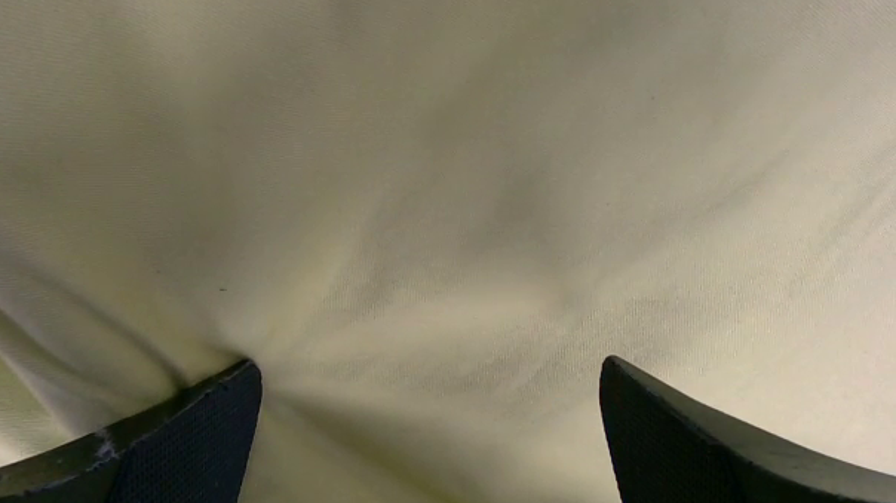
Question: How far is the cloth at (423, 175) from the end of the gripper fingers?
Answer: 5.0 cm

